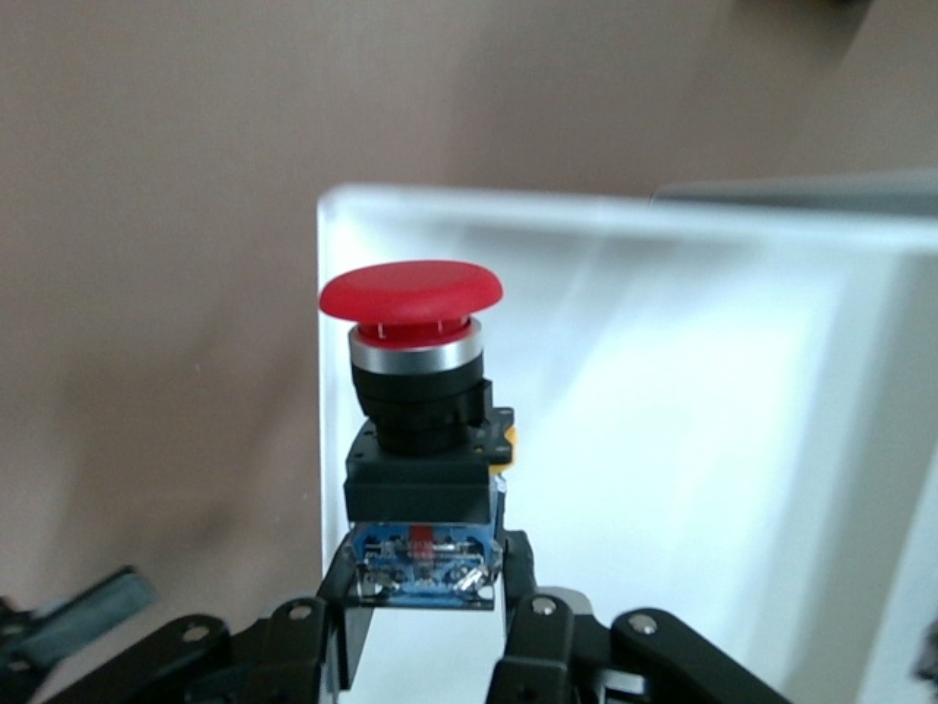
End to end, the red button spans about 38 millimetres.
